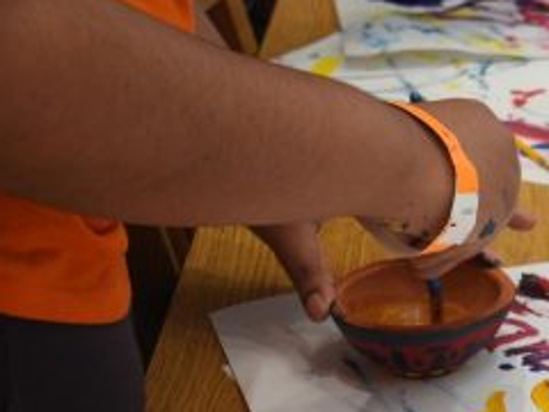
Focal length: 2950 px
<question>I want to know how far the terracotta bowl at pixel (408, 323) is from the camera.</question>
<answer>Roughly 152 centimetres.</answer>
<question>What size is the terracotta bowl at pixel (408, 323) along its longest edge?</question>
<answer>It's about 9 centimetres long.</answer>
